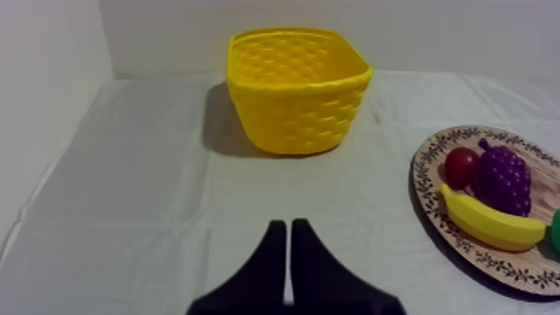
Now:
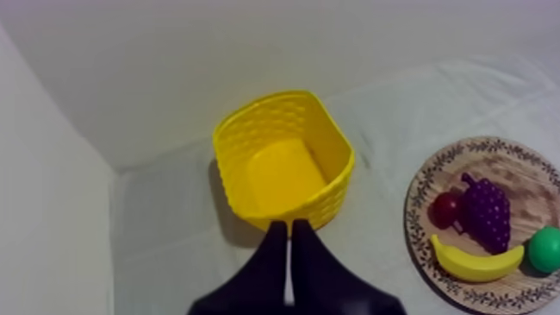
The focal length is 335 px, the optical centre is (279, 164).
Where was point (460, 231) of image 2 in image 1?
[472, 196]
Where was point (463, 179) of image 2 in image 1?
[479, 144]
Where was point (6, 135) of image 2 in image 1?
out of view
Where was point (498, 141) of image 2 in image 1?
[516, 137]
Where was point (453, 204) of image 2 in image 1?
[469, 159]
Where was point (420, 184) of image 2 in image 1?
[432, 145]
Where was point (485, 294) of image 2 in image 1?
[501, 263]
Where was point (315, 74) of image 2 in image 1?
hidden
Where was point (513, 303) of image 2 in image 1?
[535, 281]
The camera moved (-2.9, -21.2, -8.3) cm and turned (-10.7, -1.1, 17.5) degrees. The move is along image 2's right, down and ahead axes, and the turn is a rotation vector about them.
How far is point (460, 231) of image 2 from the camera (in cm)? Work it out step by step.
Match in image 1: (472, 196)
Lens distortion: too large to triangulate
Depth by eye ≈ 45.8 cm
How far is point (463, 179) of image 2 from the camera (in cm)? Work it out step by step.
Match in image 1: (479, 144)
Lens distortion: too large to triangulate
Depth by eye ≈ 46.9 cm
